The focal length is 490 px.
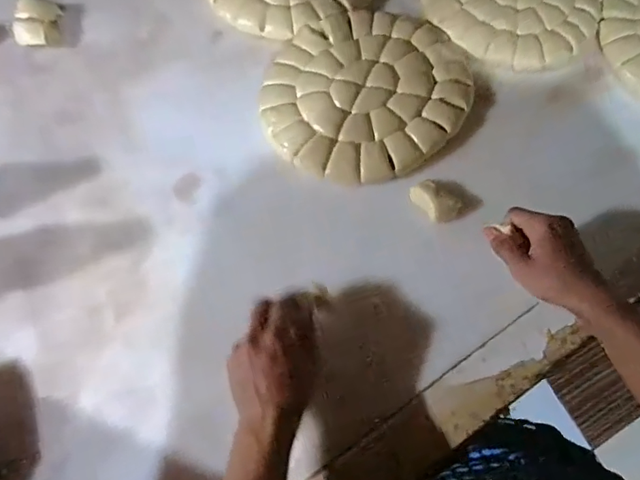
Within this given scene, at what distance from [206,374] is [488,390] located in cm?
30.8

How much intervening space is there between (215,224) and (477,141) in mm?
349

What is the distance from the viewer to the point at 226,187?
0.627m

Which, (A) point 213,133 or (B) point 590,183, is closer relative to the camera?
(B) point 590,183

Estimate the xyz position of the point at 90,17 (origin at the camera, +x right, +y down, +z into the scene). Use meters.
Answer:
(-0.323, -0.325, 0.772)

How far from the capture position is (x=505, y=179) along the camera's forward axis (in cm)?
61.1

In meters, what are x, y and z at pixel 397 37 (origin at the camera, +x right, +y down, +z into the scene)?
(0.110, -0.281, 0.662)

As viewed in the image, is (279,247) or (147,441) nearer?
(147,441)

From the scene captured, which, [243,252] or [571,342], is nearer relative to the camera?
[571,342]

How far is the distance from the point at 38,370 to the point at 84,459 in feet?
0.363

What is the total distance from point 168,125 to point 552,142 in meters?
0.495

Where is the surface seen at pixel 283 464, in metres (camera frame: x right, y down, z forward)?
(-0.028, 0.197, 0.447)

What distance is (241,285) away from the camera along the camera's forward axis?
596mm

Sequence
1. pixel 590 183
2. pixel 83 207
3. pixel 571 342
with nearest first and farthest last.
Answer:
pixel 571 342 < pixel 590 183 < pixel 83 207

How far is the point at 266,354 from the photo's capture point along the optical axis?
46.4 cm

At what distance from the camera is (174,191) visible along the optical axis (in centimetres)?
63.2

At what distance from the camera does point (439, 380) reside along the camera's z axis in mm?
524

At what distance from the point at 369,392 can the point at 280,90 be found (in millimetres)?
394

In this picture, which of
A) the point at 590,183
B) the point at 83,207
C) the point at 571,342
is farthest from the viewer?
the point at 83,207

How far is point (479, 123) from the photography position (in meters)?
0.620

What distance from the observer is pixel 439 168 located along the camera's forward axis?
624 mm

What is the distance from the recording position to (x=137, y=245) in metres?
0.619

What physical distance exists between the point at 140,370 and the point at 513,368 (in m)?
0.401
